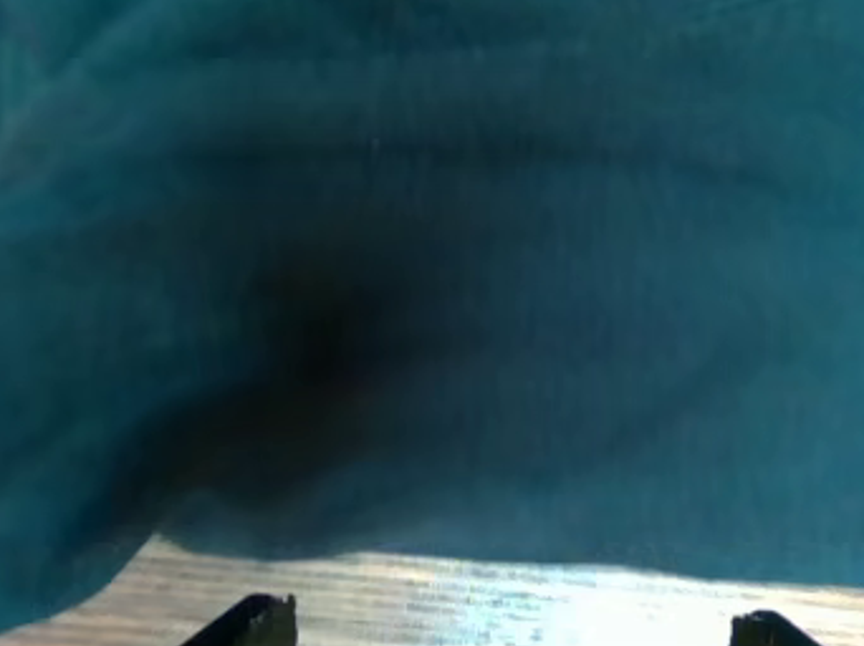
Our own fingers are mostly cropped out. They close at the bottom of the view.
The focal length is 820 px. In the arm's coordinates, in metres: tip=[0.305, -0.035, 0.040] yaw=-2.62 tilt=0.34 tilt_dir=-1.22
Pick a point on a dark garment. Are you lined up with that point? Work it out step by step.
Dark garment: at (693, 235)
Where the gripper would land: (496, 511)
Offset right in the image ≈ 0.032 m
Offset up in the image ≈ 0.048 m
Image right, in the arm's axes = (cos(yaw), sin(yaw)) = (cos(-2.62), sin(-2.62)) = (-0.867, -0.498)
Image up, in the arm's axes = (-sin(yaw), cos(yaw)) = (0.498, -0.867)
Move = offset right × image right + offset up × image up = 0.032 × (-0.867, -0.498) + 0.048 × (0.498, -0.867) = (-0.004, -0.058) m
New position = tip + move = (0.305, -0.035) + (-0.004, -0.058) = (0.301, -0.093) m
Length of the move = √((-0.004)² + (-0.058)²) = 0.058 m
Lined up (within 0.02 m)? 0.058 ≥ 0.02, so no
